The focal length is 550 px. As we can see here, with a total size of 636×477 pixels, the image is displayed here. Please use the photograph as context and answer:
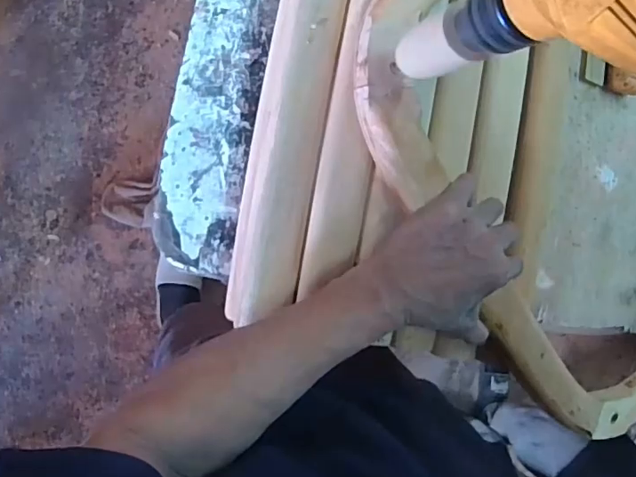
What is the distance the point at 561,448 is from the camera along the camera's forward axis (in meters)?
1.051

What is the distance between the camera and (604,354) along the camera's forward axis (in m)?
1.718

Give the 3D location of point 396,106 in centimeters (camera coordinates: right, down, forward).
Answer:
(5.9, -10.2, 40.9)

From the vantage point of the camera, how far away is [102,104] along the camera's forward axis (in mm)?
1161

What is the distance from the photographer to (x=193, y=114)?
0.500 meters

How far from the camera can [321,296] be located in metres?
0.395

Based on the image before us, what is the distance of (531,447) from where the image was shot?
112.4 cm

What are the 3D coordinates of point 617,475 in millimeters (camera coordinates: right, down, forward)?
(581, 453, 876)

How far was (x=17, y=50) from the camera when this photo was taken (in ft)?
3.556

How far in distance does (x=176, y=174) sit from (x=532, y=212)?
34.2 cm

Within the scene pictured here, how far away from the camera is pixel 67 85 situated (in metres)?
1.128

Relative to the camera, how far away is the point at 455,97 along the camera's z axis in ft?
1.550

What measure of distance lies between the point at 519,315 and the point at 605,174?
0.286 meters

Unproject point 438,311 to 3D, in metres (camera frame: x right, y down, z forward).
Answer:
(0.093, 0.055, 0.411)
